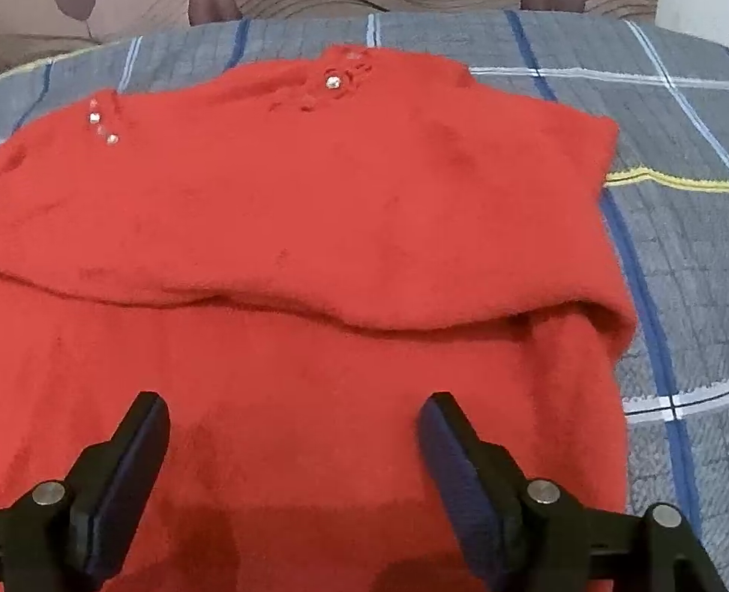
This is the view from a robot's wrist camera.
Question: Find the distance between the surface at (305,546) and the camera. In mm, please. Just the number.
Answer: 105

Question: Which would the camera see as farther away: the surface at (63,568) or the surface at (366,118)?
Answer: surface at (366,118)

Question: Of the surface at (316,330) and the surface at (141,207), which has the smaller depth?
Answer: surface at (316,330)

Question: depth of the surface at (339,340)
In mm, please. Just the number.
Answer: 142

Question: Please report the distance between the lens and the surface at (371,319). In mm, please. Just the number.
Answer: 139

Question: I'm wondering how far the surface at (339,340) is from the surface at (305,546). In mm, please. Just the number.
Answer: 63

